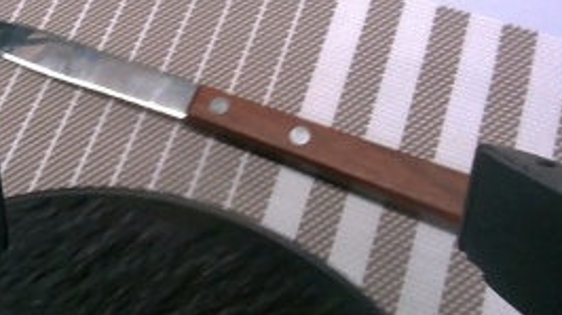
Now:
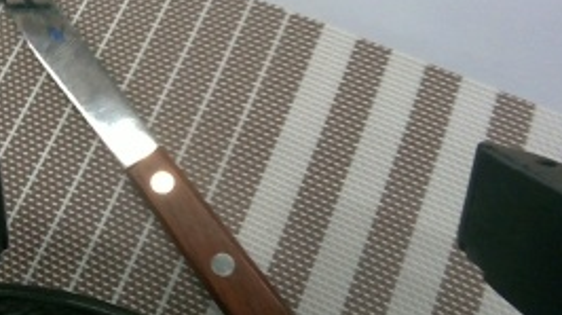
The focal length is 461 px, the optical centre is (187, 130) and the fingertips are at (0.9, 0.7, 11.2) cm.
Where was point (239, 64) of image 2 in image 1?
[274, 16]
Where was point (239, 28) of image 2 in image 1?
out of view
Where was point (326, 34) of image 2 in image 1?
out of view
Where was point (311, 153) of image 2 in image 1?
[343, 86]
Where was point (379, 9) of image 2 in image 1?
out of view
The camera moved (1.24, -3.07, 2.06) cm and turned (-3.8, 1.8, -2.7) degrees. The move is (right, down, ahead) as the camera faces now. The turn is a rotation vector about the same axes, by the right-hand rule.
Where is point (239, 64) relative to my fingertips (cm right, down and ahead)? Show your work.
Match in image 1: (274, 16)
Lens distortion: small
Corrected for the turn = (274, 16) rotated by (3.8, -1.8, 2.7) degrees = (267, -12)
Shift in y = -12 - 64 = -76 px
Pixels from centre = -12 - 130 = -142 px
Depth = (focal length · move down - pixels from centre · move ahead) / shift = (461 · (-3.07) - (-142) · 2.06) / (-76) = (-1415.27 - (-292.52)) / (-76) = -1122.75 / (-76) = 14.8 cm
Right of the camera = (x - centre x) · depth / focal length = (239 - 187) · 14.8 / 461 = 1.7 cm
Down from the camera = (y - centre y) · depth / focal length = (64 - 130) · 14.8 / 461 = -2.1 cm
Offset = (right, down, depth) - fingertips = (1.7, -2.1, 14.8) - (0.9, 0.7, 11.2) = (0.8, -2.8, 3.6) cm
If I closed now, would that point be between the fingertips? no
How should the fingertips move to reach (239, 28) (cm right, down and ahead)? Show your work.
Match in image 1: out of view, so can't triangulate
Estimated depth ≈ 14.9 cm
Right of the camera = (x - centre x) · depth / focal length = (239 - 187) · 14.9 / 461 = 1.7 cm
Down from the camera = (y - centre y) · depth / focal length = (28 - 130) · 14.9 / 461 = -3.3 cm
Offset = (right, down, depth) - fingertips = (1.7, -3.3, 14.9) - (0.9, 0.7, 11.2) = (0.8, -4.0, 3.7) cm
If I closed now, would that point be between the fingertips? no
